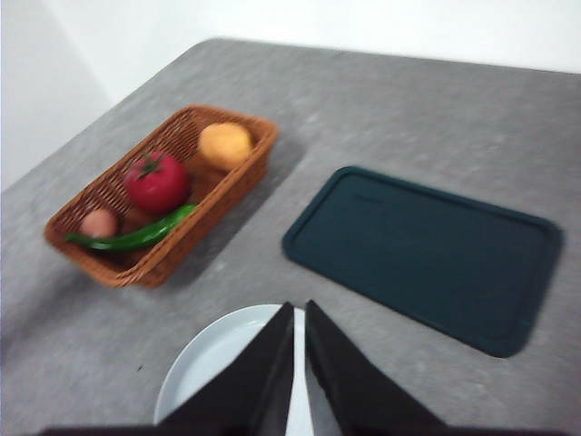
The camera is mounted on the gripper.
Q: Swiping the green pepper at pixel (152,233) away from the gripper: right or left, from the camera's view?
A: left
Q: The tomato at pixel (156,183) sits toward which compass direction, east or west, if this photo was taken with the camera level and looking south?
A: east
